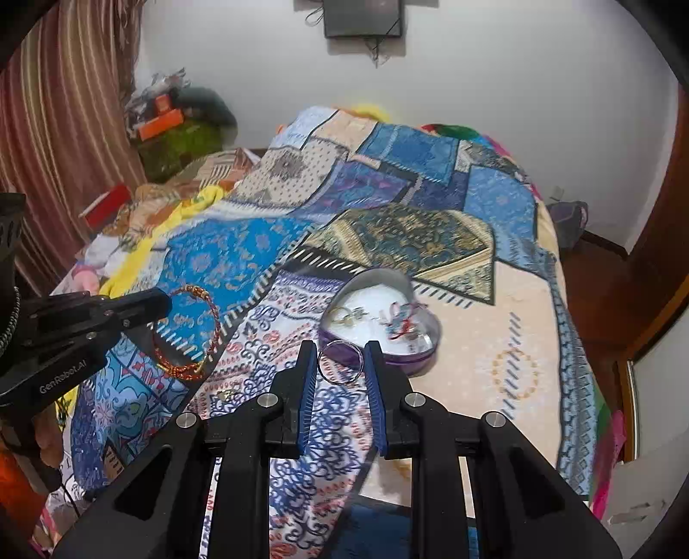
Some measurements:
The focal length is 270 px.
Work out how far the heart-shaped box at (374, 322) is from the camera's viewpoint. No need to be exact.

23 cm

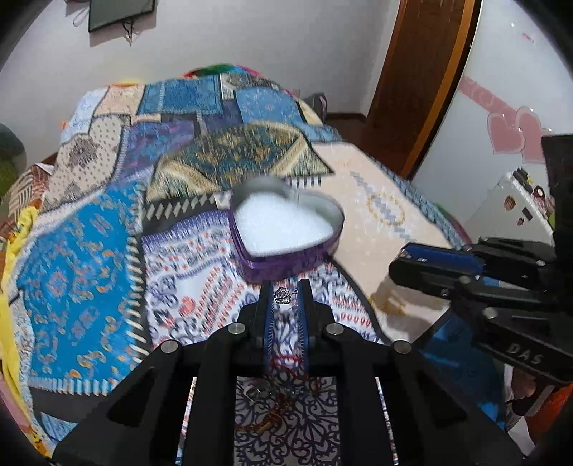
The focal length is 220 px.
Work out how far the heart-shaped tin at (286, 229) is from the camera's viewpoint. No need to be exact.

18 cm

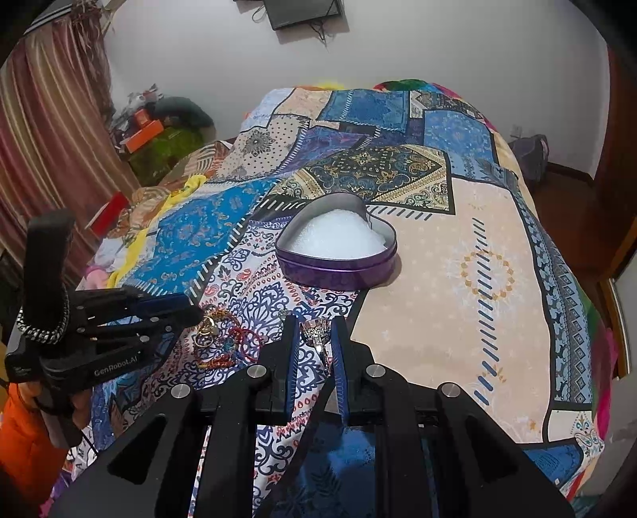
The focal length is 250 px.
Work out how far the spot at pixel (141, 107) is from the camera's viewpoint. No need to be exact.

109 cm

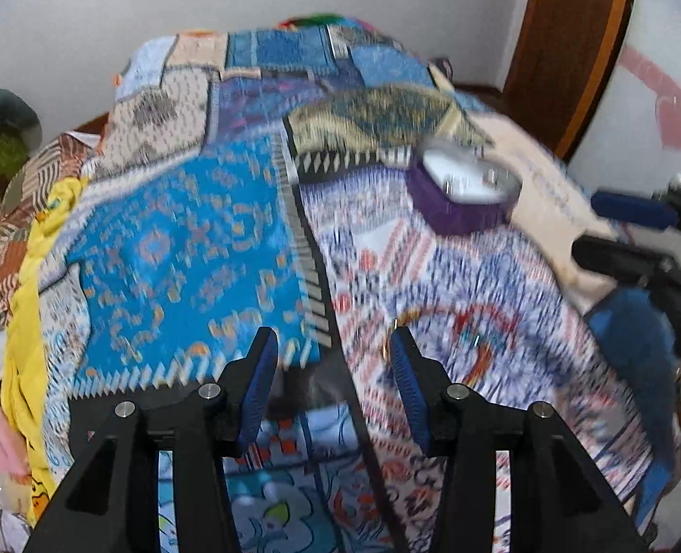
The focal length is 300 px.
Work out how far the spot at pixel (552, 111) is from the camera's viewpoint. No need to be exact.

133 cm

